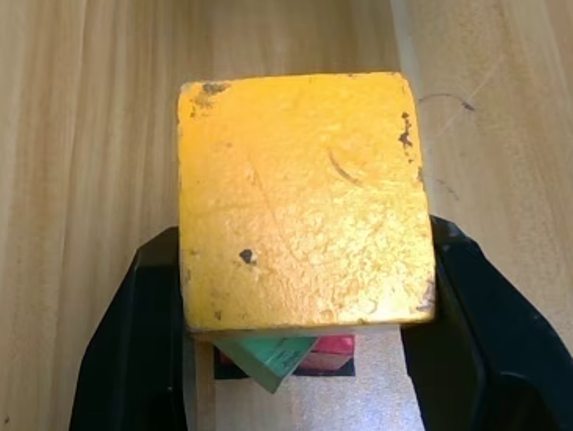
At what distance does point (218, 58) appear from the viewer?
0.833 ft

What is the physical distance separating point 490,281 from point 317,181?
32mm

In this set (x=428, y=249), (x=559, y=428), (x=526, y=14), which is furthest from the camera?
(x=526, y=14)

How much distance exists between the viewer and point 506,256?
9.20 inches

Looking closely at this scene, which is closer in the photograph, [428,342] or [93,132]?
[428,342]

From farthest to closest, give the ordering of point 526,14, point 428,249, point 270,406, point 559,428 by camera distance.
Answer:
1. point 526,14
2. point 270,406
3. point 428,249
4. point 559,428

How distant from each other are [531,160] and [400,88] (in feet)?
0.51

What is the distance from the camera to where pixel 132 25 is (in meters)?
0.26

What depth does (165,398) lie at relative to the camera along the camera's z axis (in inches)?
3.18

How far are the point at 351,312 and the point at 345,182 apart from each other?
0.86 inches

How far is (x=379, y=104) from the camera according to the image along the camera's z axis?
0.369 feet

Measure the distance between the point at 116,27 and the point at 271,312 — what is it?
7.65 inches

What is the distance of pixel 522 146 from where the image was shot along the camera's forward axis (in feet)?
0.83

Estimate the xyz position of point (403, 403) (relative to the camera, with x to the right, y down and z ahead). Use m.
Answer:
(0.039, 0.063, 0.214)

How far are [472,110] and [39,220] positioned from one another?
17.4 cm

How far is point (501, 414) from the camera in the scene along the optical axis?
0.286 ft

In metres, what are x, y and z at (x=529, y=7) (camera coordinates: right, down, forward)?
(0.103, -0.089, 0.277)

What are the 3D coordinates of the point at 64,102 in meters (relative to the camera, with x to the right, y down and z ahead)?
(-0.089, -0.046, 0.241)

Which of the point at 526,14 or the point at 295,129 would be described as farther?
the point at 526,14

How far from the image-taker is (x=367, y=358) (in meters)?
0.22

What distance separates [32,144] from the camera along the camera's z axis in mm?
233

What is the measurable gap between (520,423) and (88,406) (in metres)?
0.06

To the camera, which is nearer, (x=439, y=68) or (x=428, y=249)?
(x=428, y=249)
